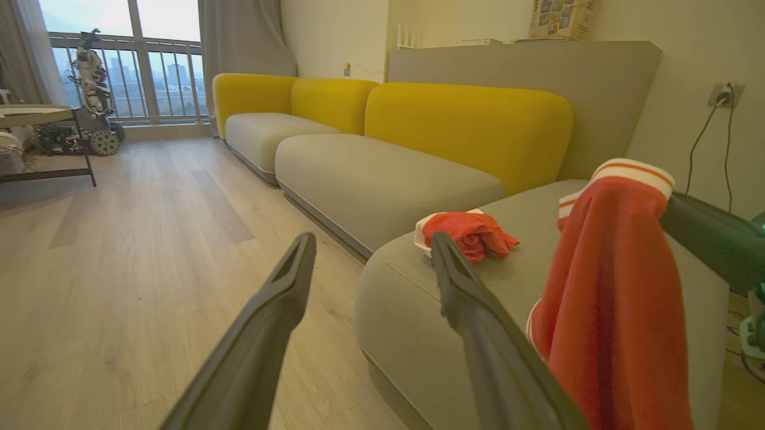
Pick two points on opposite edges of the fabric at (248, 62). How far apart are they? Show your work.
Physical size ≈ 92.4 cm
Opposite edges: (203, 67), (293, 59)
Apparent size = √((293 - 203)² + (67 - 59)²) = 90 px
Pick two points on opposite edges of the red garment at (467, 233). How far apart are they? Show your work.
Physical size ≈ 14.5 cm
Opposite edges: (429, 220), (510, 249)
Apparent size = √((510 - 429)² + (249 - 220)²) = 86 px
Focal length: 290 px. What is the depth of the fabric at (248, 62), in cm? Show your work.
Distance = focal length · physical size / apparent size = 290 · 92.4 / 90 = 297.7 cm
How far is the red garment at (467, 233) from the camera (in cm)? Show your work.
Distance = focal length · physical size / apparent size = 290 · 14.5 / 86 = 48.9 cm
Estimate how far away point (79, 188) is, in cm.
166.3
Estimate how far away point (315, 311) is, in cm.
89.6
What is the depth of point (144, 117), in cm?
300.8
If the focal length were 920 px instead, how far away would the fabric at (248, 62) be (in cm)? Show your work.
Distance = focal length · physical size / apparent size = 920 · 92.4 / 90 = 944.5 cm
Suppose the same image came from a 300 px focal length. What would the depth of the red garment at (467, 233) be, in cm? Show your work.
Distance = focal length · physical size / apparent size = 300 · 14.5 / 86 = 50.6 cm
